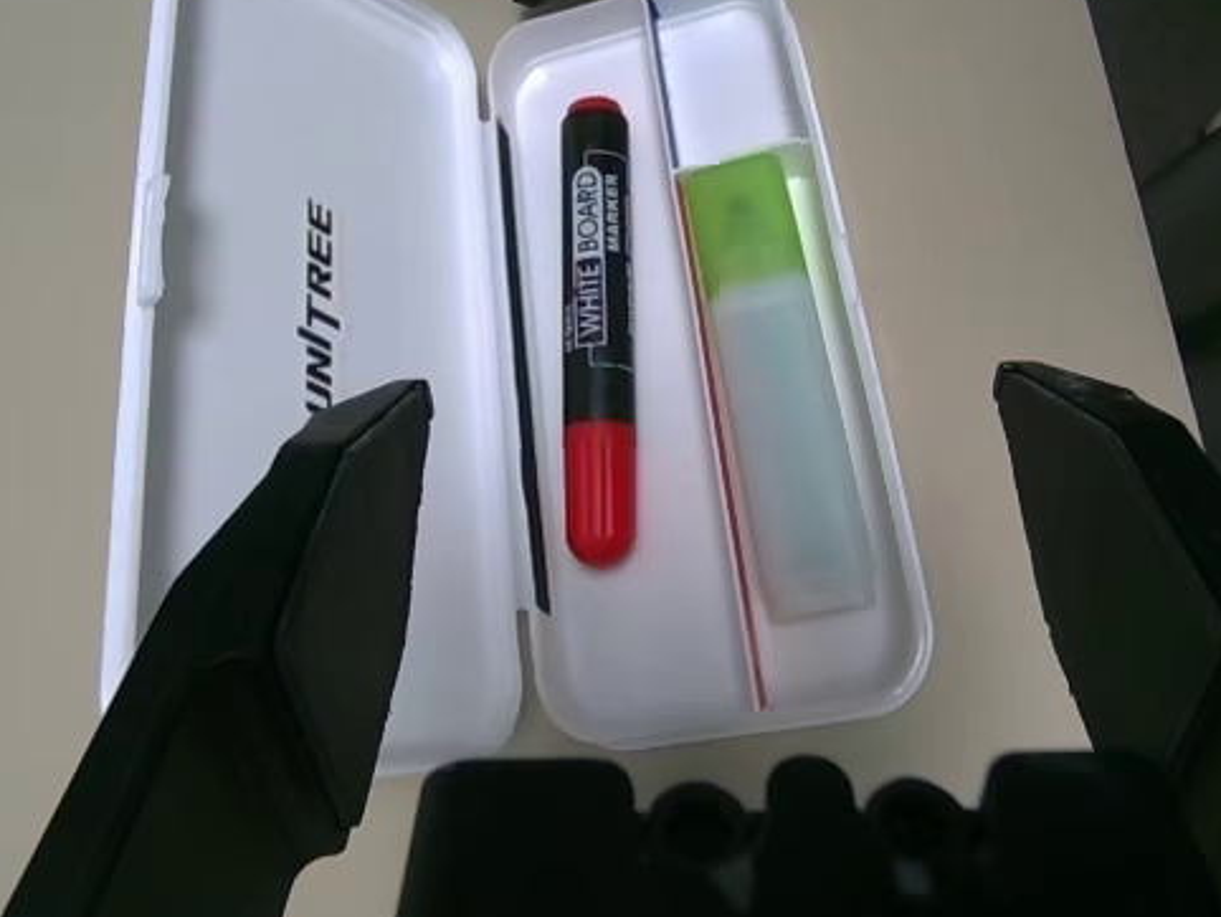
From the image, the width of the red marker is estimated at 0.6 inches.
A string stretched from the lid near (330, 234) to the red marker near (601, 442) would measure 3.1 inches.
